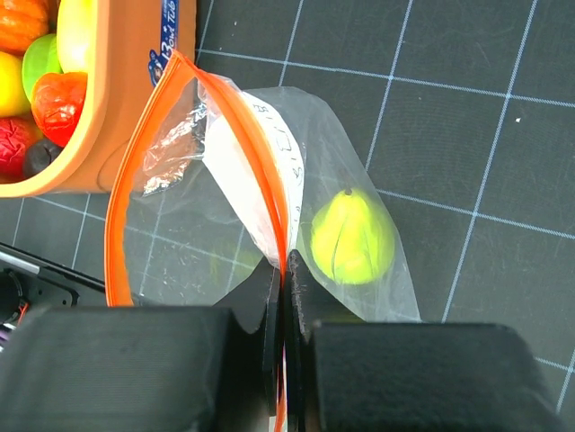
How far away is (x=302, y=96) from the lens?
360 millimetres

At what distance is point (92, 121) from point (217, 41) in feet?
0.70

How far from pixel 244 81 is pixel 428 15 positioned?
0.19 metres

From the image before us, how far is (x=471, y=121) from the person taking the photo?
31.8 centimetres

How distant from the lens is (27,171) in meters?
0.36

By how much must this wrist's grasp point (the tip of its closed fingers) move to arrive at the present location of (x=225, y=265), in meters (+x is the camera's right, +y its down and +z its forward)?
(-0.064, 0.034, 0.225)

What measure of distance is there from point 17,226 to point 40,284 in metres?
0.09

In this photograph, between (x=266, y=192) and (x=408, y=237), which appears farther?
(x=408, y=237)

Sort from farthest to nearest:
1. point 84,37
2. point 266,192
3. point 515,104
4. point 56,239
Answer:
1. point 56,239
2. point 84,37
3. point 515,104
4. point 266,192

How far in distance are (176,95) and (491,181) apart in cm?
28.5

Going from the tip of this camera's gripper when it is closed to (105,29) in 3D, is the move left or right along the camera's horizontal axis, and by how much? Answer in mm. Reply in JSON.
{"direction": "left", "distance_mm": 117}

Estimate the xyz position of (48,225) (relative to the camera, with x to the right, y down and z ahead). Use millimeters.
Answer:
(-307, 13, 445)

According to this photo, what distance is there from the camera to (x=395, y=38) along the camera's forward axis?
337 millimetres

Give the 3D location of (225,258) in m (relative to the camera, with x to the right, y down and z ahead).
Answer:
(-0.067, 0.046, 0.375)

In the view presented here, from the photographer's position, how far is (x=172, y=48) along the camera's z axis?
0.32 metres

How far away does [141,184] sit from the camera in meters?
0.17

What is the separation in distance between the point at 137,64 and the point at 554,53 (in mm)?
349

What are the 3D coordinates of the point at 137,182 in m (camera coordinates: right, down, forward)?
(-0.070, -0.016, 0.164)

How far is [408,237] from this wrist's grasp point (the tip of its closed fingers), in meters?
0.21

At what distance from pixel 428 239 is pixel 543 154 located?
121 millimetres

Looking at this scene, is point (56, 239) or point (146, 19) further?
point (56, 239)

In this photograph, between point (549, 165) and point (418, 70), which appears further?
point (418, 70)

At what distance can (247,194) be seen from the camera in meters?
0.12

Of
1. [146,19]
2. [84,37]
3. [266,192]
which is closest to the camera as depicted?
[266,192]

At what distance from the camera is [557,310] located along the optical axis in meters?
0.30

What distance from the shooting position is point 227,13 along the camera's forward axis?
385 mm

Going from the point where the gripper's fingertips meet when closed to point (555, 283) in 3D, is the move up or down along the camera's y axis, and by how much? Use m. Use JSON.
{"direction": "down", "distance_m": 0.040}
